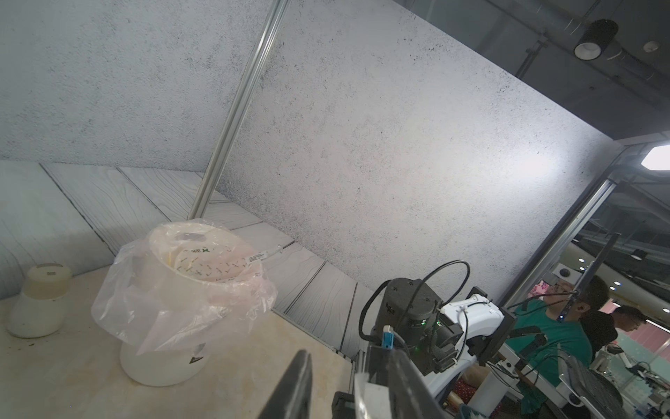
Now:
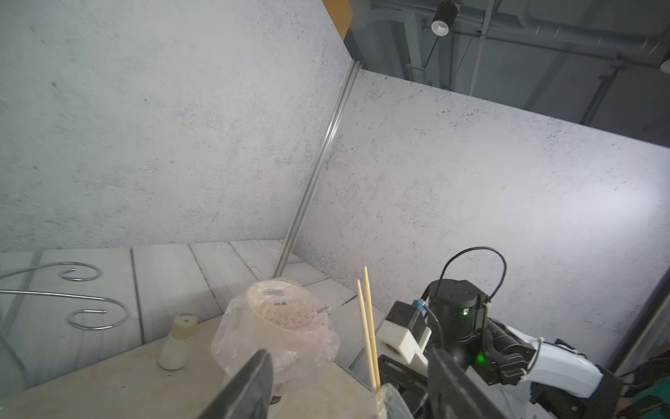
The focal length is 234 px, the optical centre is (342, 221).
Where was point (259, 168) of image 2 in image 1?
[162, 65]
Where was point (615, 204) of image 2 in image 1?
[534, 165]
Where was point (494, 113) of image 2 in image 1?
[456, 53]
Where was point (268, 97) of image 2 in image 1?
out of view
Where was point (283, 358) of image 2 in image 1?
[205, 314]
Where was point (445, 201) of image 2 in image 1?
[394, 146]
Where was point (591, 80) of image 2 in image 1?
[521, 51]
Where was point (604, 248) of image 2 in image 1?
[518, 204]
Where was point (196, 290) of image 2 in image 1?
[69, 231]
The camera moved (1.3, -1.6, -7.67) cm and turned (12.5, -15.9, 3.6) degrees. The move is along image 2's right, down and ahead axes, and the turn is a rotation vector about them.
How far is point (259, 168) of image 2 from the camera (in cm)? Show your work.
In image 1: (162, 65)
Lens distortion: small, but non-square pixels can throw off triangulation
Depth ≈ 70.8 cm
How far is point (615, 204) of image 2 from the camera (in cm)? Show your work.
In image 1: (534, 165)
Lens distortion: small
Without the rotation = (534, 165) rotated by (-12.5, 15.9, -3.6) degrees = (662, 190)
Parallax in x = 662 - 615 = 47 px
Pixels from centre = 662 - 342 = 320 px
Depth = (focal length × move right - pixels from centre × move ahead) / parallax = (234 × 1.3 - 320 × (-7.67)) / 47 = (304.2 - (-2454.4)) / 47 = 2758.6 / 47 = 58.7 cm
